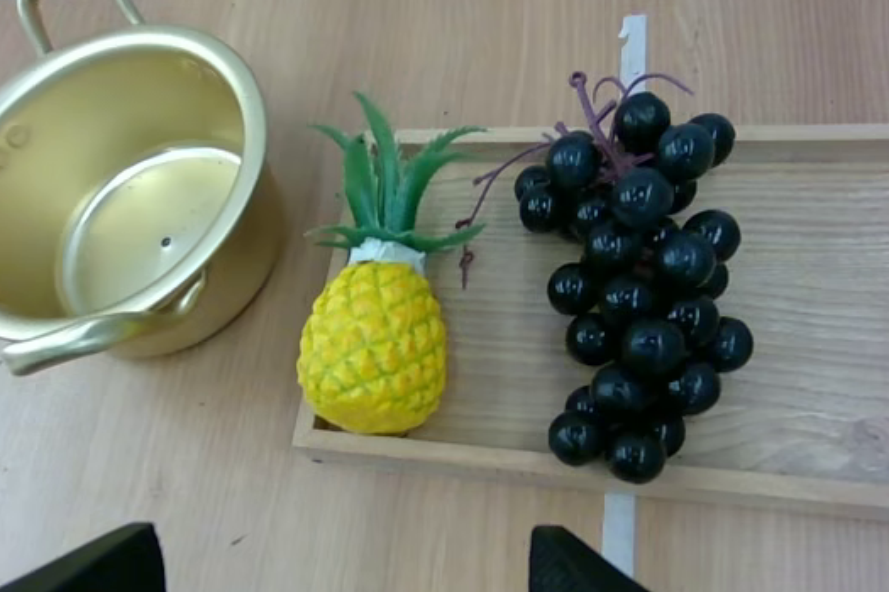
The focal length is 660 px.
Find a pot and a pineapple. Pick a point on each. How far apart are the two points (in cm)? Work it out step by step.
Pot: pixel (104, 215), depth ≈ 36.6 cm
Pineapple: pixel (371, 359), depth ≈ 23.2 cm
Offset in the image plane ≈ 18.1 cm
Depth offset = 36.6 − 23.2 = 13.4 cm
Distance = √(offset in the image plane² + depth offset²) = √(18.1² + 13.4²) = 22.5 cm
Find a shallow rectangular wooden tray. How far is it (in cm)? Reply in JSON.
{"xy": [833, 423], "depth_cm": 24.7}
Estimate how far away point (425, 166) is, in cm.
26.4
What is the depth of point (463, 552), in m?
0.267
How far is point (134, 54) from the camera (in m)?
0.312
